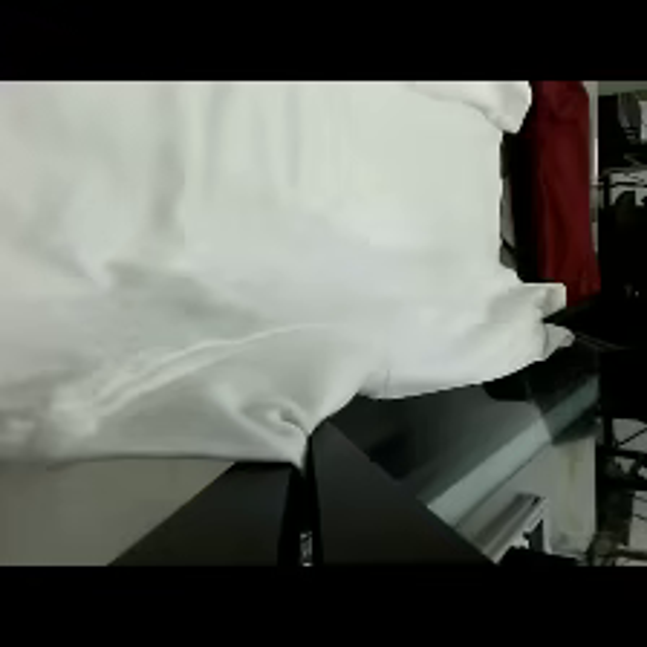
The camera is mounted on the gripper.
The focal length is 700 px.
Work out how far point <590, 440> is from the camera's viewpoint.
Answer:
About 115.2cm.
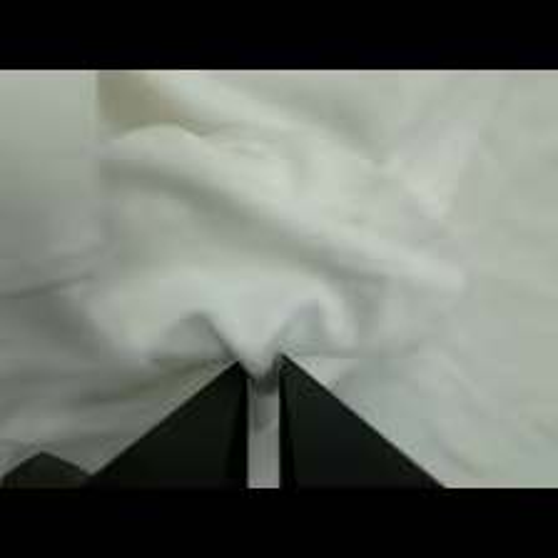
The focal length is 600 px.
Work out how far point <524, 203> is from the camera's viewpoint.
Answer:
About 19.1cm.
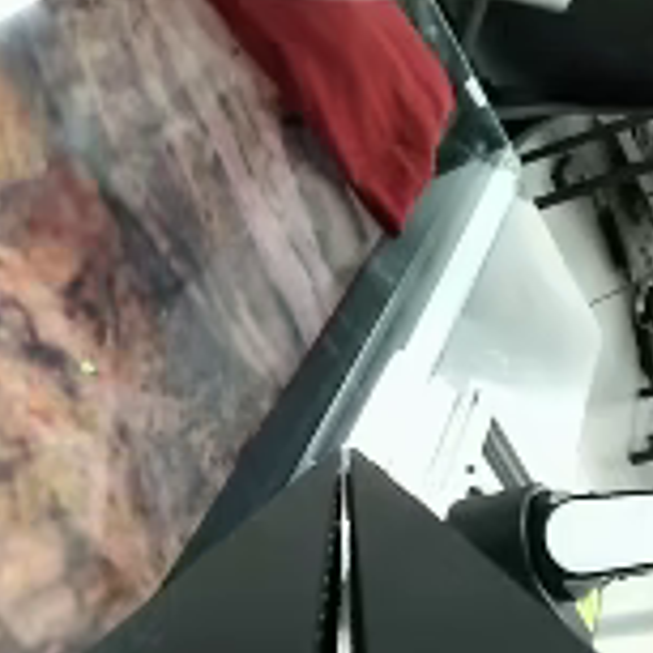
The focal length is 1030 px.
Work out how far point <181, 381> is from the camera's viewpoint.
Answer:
About 63.7cm.
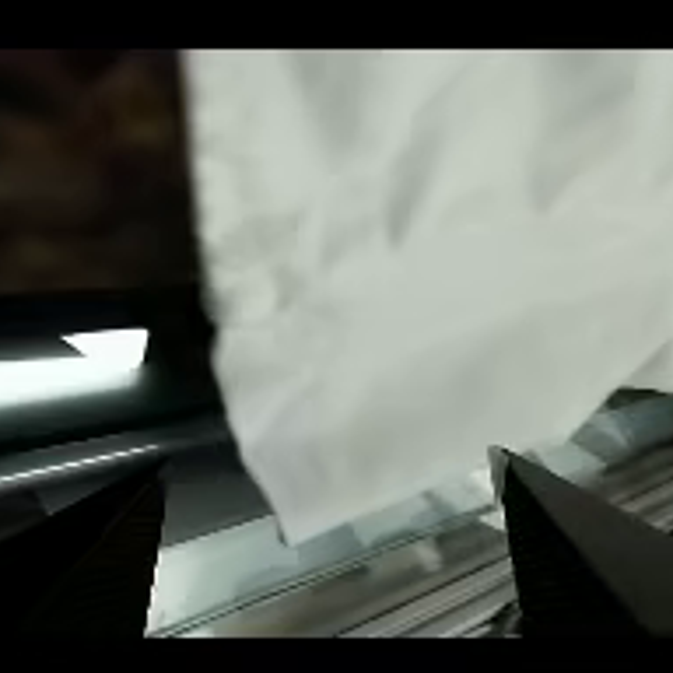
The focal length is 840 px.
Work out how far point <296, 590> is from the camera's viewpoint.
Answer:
About 29.4cm.
